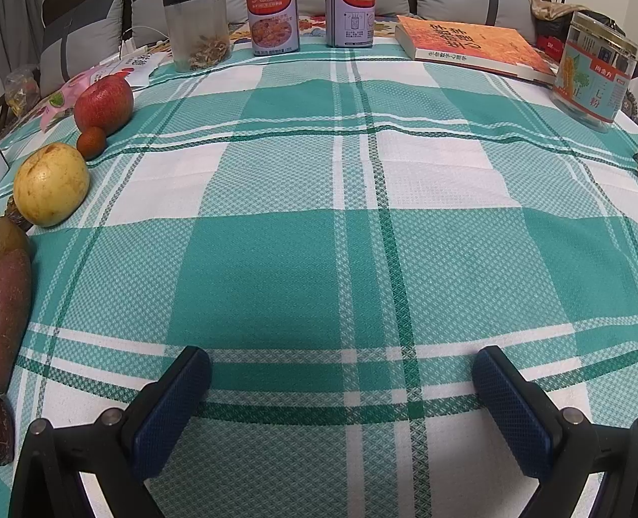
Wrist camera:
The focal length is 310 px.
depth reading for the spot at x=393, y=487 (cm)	8
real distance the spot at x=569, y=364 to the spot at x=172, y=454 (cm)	16
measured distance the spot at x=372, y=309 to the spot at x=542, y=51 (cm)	132
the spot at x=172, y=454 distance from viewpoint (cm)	9
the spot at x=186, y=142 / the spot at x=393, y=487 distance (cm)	24
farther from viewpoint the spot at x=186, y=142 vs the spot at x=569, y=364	spot at x=186, y=142
